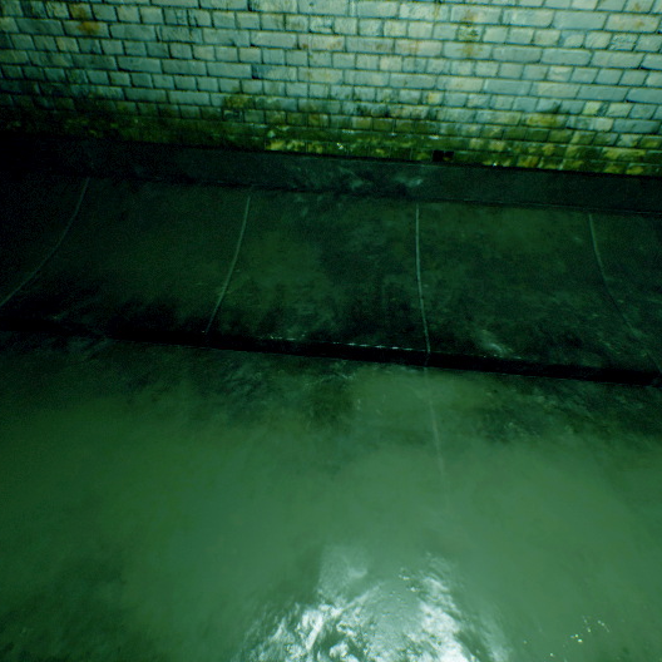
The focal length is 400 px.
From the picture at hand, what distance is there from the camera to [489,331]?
2.38 m

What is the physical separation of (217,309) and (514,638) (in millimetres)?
2014

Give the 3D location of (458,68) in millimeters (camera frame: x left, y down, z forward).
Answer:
(-830, -1725, 2604)

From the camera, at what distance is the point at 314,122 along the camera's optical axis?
2861mm

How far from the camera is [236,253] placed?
276 centimetres

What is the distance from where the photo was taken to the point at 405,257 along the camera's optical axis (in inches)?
110

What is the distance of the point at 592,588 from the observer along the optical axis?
58.7 inches

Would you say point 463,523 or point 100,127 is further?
point 100,127

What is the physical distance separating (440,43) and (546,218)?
1401 millimetres

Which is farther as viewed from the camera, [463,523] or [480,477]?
[480,477]

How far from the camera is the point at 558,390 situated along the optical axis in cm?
224

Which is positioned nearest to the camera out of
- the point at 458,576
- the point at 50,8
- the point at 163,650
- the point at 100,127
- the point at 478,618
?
the point at 163,650

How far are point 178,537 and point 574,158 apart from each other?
134 inches

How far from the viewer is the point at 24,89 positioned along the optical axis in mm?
2827

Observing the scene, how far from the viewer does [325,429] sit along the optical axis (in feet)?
6.39

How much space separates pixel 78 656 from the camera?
4.09 ft

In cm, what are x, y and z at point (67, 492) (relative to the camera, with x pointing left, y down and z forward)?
(108, 66, 163)

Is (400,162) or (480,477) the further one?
(400,162)

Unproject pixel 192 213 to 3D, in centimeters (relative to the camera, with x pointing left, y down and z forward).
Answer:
(103, -87, 292)

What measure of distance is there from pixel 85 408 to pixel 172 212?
1583mm

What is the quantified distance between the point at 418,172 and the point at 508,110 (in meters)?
0.70

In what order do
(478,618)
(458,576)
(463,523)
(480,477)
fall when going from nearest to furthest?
1. (478,618)
2. (458,576)
3. (463,523)
4. (480,477)

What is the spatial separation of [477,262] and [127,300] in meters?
2.30
